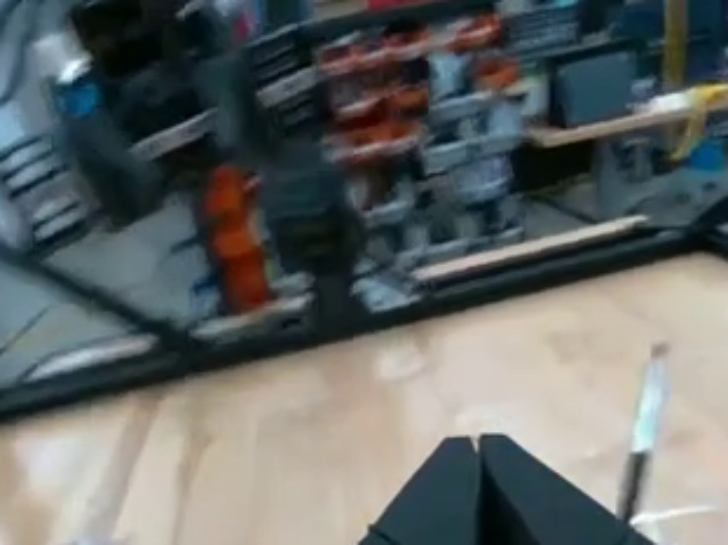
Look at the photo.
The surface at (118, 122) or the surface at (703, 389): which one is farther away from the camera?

The surface at (703, 389), I'd say.

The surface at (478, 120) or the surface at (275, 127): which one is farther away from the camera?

The surface at (478, 120), I'd say.

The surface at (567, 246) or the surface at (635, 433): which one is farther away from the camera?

The surface at (567, 246), I'd say.

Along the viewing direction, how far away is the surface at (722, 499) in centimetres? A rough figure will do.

Roughly 37 centimetres from the viewpoint.

